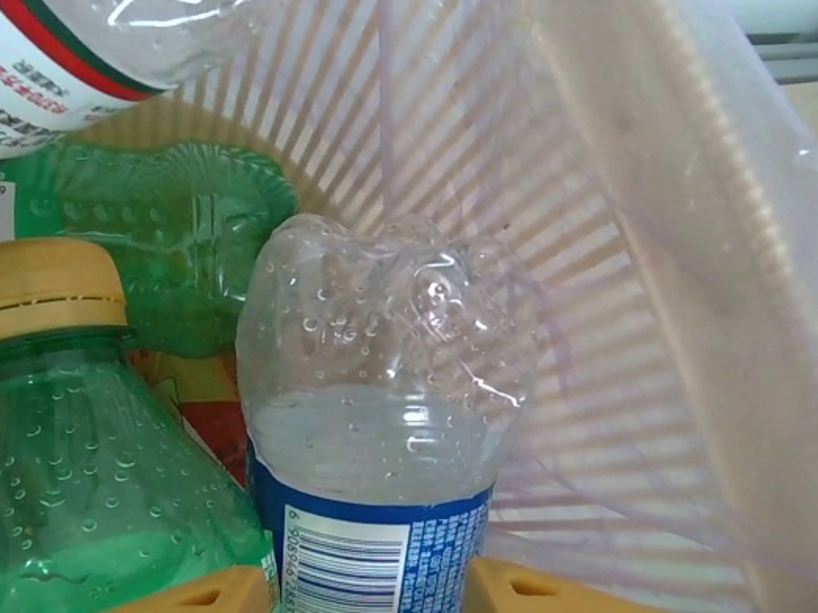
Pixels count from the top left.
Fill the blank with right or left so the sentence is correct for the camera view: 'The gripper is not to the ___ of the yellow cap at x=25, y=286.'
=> left
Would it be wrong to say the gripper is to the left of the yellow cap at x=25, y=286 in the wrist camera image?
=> yes
